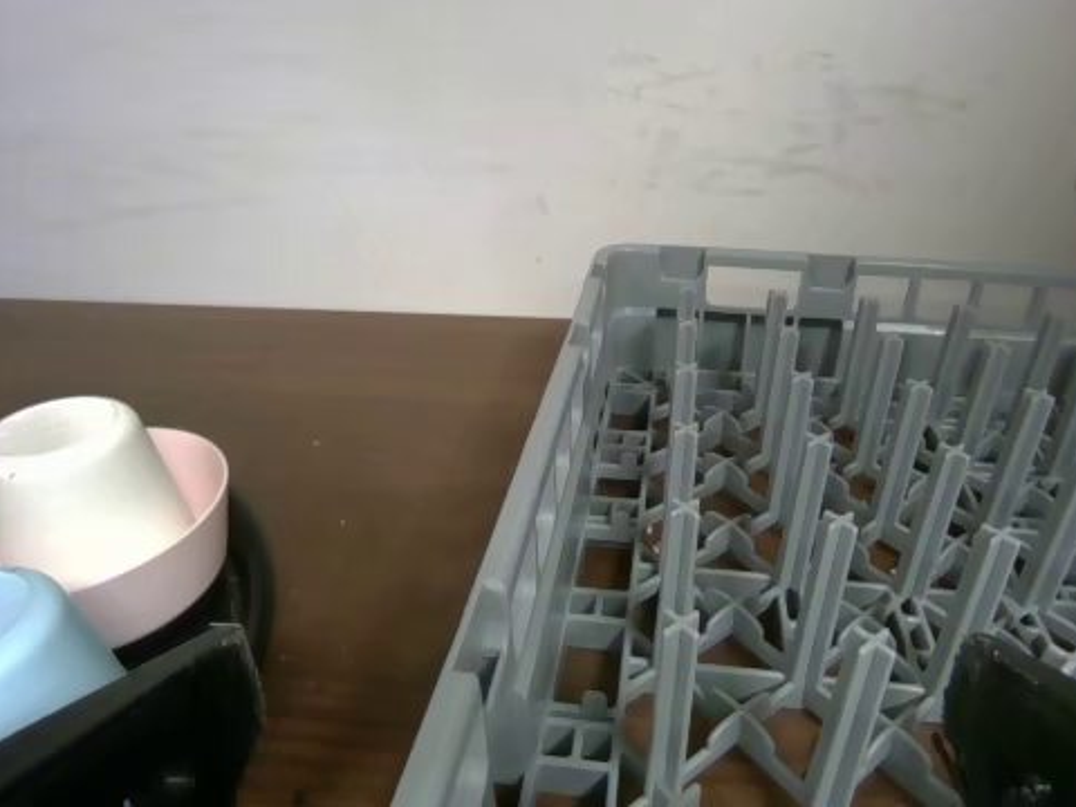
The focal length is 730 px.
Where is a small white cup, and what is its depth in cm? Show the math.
Pixel: (86, 512)
Edge pixels: (32, 409), (114, 574)
Span in the image = √((114 − 32)² + (574 − 409)²) = 184 px
True span ≈ 7.5 cm
Depth = focal length × true span / span in the image = 730 × 7.5 / 184 = 29.8 cm
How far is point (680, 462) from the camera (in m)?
0.30
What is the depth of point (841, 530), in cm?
24.8
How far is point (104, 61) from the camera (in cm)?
54.3
